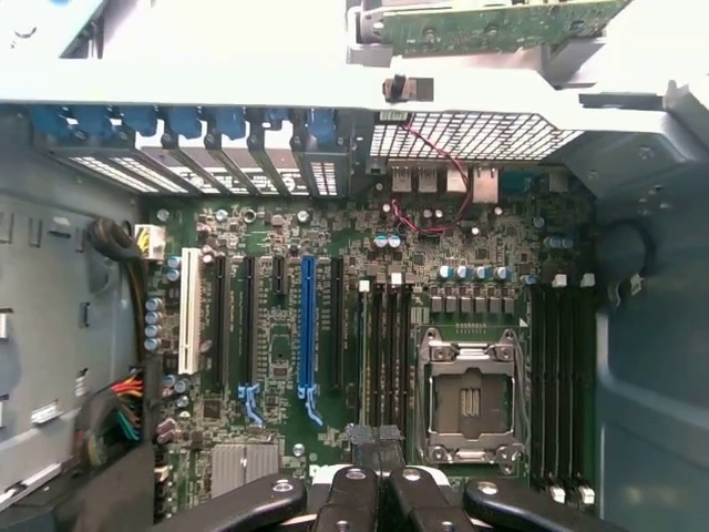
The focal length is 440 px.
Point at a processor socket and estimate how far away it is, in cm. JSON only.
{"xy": [464, 399], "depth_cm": 31.3}
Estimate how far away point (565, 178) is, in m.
0.299
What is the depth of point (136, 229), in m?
0.291
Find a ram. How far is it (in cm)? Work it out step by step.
Location: (493, 24)
Edges: (383, 38), (607, 23)
Span in pixels = sqrt((607 - 383)^2 + (38 - 23)^2) = 225 px
Real span: about 14.7 cm
Depth = focal length * real span / span in pixels = 440 * 14.7 / 225 = 28.7 cm
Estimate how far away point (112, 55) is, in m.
0.338
